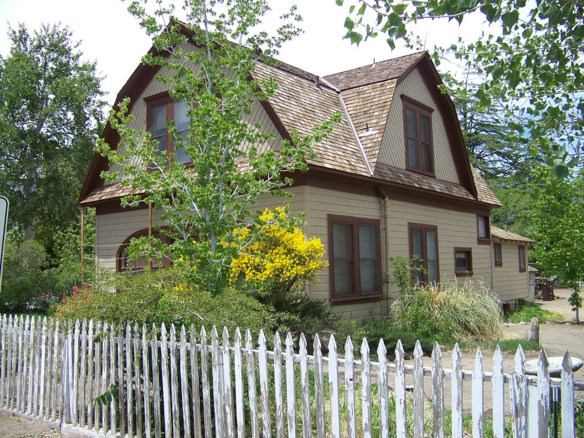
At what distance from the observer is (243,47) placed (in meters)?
10.2

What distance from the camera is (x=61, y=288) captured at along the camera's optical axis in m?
17.5

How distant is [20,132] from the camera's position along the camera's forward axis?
26.0 m

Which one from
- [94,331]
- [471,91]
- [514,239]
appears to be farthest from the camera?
[514,239]

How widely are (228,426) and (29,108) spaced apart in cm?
2584

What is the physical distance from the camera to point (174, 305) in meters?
5.94

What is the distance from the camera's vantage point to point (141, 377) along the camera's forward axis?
19.6 feet

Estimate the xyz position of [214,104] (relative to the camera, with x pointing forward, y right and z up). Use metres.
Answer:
(9.01, -1.28, 1.88)

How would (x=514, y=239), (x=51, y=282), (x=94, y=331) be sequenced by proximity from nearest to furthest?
(x=94, y=331), (x=51, y=282), (x=514, y=239)

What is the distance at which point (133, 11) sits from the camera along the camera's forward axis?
981 centimetres

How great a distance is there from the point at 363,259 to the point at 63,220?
21.6 m

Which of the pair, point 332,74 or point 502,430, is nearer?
point 502,430

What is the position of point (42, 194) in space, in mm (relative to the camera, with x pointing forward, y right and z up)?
(26953, -12242, 1189)

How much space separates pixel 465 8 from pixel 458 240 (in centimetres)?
1164

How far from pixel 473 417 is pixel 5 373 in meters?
6.66

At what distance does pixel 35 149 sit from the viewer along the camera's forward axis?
26719mm

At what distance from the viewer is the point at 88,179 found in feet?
52.3

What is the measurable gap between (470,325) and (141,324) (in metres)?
8.05

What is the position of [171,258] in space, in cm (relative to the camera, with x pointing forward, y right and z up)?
(924, -202, -66)

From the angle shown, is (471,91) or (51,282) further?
(51,282)

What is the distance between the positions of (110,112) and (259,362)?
7.01 metres

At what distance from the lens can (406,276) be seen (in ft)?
42.8

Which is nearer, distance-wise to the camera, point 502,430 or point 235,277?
point 502,430
